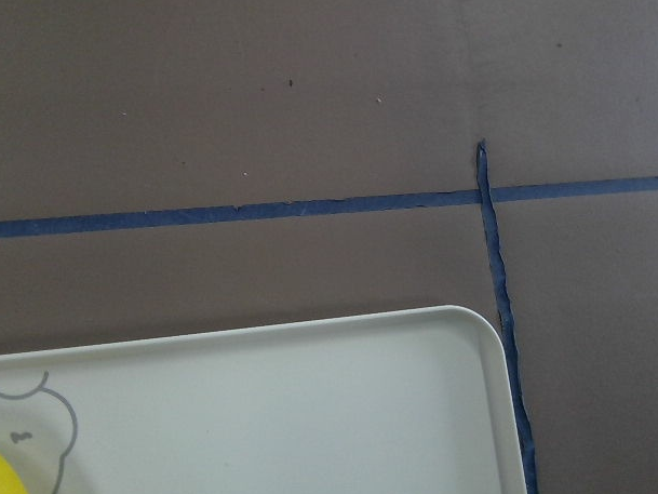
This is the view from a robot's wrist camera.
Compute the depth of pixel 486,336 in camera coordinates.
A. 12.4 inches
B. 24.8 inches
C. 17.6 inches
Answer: A.
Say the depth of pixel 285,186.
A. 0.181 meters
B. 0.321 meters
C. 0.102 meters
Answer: B.
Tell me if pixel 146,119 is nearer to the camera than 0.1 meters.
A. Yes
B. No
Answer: B.
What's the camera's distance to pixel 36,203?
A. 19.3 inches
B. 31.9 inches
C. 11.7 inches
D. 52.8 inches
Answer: C.
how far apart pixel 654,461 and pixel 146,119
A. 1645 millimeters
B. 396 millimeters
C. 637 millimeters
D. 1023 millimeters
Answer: B.
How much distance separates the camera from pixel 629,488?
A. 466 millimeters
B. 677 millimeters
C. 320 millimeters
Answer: C.
